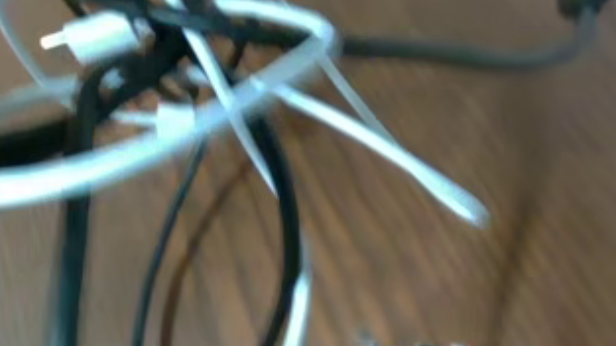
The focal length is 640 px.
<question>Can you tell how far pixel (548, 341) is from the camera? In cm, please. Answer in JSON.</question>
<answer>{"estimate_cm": 23.6}</answer>
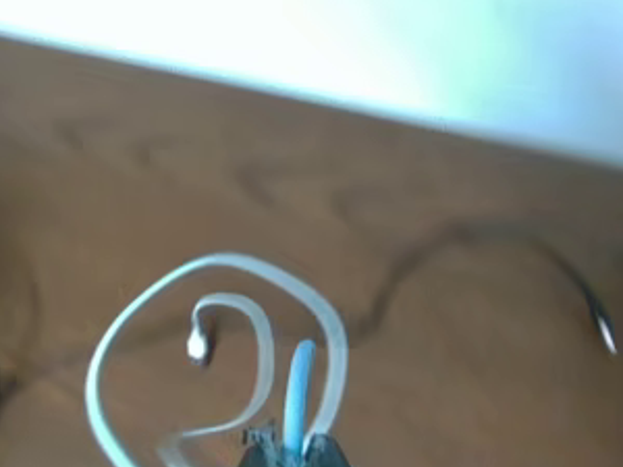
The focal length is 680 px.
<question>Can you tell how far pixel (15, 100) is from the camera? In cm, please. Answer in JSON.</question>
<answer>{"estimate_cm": 69.5}</answer>
